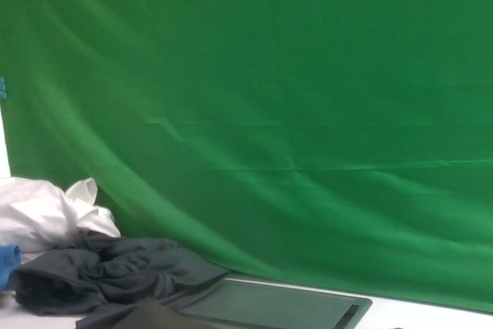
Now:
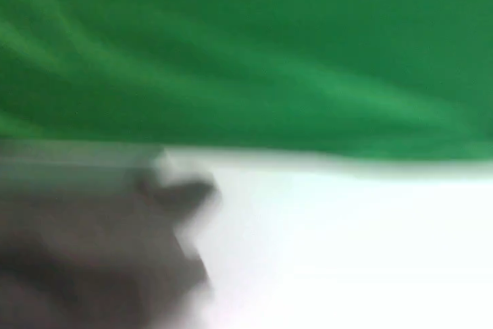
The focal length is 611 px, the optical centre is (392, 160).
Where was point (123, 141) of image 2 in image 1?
[335, 282]
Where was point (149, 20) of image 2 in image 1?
[368, 182]
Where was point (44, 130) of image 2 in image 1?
[272, 266]
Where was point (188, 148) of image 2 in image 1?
[389, 295]
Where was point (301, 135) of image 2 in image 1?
out of view
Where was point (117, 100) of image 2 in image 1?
[334, 247]
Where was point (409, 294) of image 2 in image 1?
out of view
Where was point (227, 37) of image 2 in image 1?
[434, 200]
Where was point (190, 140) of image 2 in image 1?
[392, 288]
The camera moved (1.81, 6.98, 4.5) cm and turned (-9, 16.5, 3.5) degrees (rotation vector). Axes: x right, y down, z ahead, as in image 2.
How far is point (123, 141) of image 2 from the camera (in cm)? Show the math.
In image 1: (335, 282)
Lens distortion: small
Corrected for the turn = (335, 282) rotated by (9, -16.5, -3.5) degrees = (155, 198)
Disparity in y = 198 - 141 = 57 px
Pixels from centre = 198 - 160 = 38 px
Depth = (focal length × move down - pixels from centre × move ahead) / disparity = (611 × 6.98 - 38 × 4.5) / 57 = (4264.78 - 171) / 57 = 4093.78 / 57 = 71.8 cm
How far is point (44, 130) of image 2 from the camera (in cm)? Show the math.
In image 1: (272, 266)
Lens distortion: small
Corrected for the turn = (272, 266) rotated by (9, -16.5, -3.5) degrees = (81, 188)
Disparity in y = 188 - 130 = 58 px
Pixels from centre = 188 - 160 = 28 px
Depth = (focal length × move down - pixels from centre × move ahead) / disparity = (611 × 6.98 - 28 × 4.5) / 58 = (4264.78 - 126) / 58 = 4138.78 / 58 = 71.4 cm
